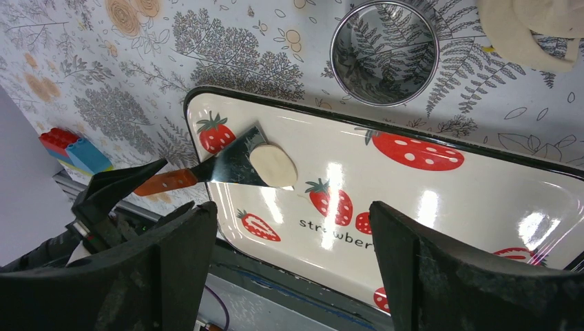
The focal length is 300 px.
The tray appears at a camera distance of 22 cm.
From the image, the width of the dumpling wrapper at <273, 163> is estimated at 5 cm.
In the real scene, the metal scraper at <226, 168> and the tray at <497, 198> are separated by 26 cm, point to point.
